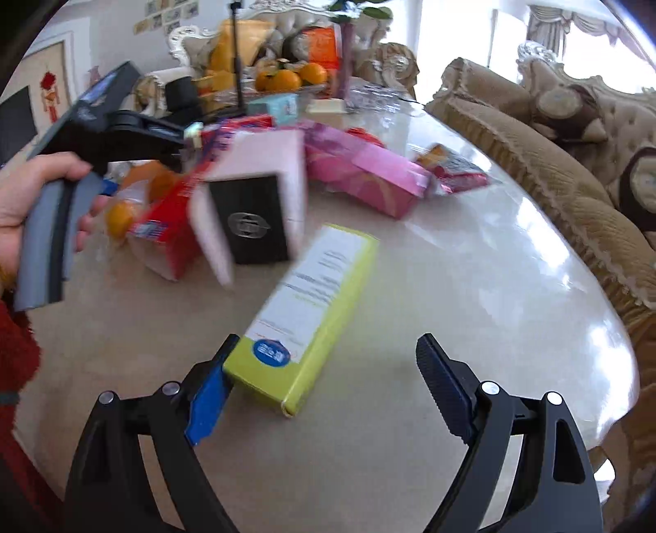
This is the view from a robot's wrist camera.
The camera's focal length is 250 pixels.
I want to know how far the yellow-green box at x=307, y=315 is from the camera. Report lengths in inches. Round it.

4 in

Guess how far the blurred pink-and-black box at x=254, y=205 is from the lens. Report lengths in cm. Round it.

12 cm

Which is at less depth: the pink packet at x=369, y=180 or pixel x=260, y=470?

Pixel x=260, y=470

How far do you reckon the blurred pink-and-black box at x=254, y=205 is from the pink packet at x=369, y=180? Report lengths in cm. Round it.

9 cm

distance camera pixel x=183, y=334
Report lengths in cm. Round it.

12 cm

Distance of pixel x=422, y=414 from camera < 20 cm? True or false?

True

